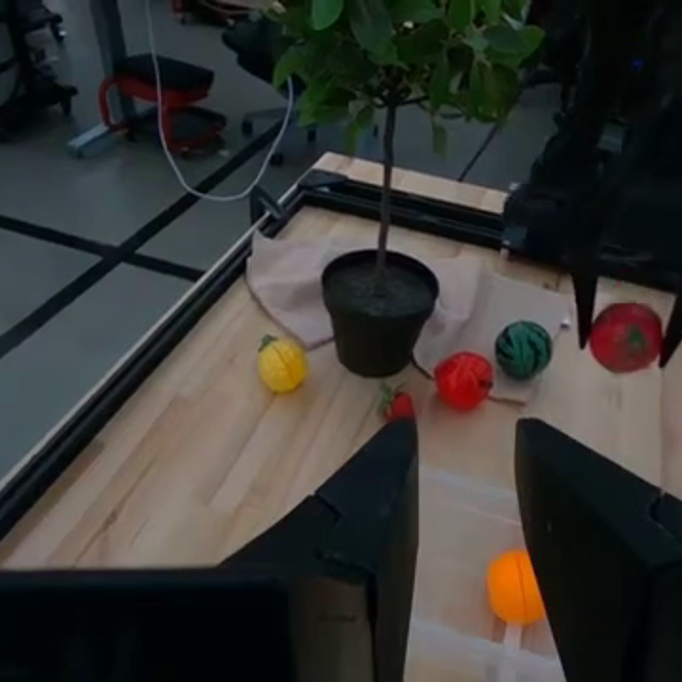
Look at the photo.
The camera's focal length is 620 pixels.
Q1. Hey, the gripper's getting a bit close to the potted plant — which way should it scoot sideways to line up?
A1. left

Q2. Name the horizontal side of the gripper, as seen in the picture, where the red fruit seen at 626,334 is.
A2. right

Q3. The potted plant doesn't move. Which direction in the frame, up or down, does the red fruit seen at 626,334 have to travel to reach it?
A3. up

